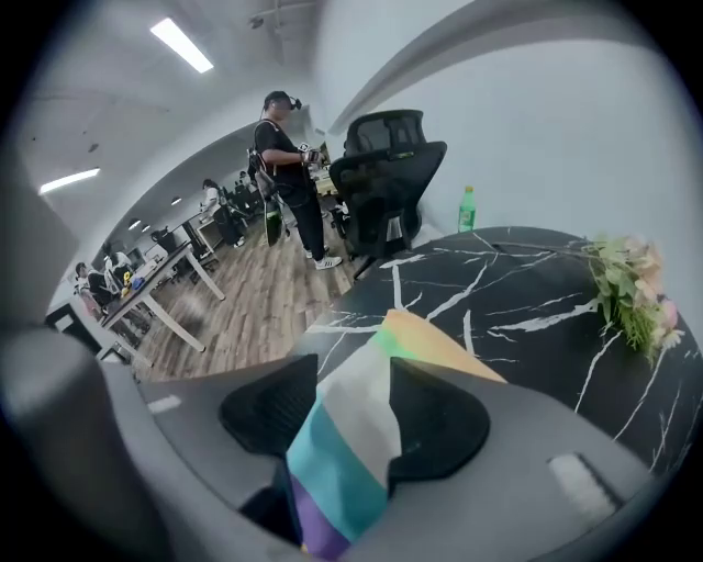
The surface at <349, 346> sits 17.4 centimeters from the camera.
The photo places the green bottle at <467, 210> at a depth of 51.7 centimeters.
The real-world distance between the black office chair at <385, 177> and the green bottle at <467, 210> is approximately 35.2 centimeters.
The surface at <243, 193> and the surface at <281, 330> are 406.0 centimeters apart.
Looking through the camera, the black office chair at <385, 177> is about 62.7 centimeters away.
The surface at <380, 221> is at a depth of 87.4 centimeters.
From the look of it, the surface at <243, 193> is 342.2 centimeters from the camera.
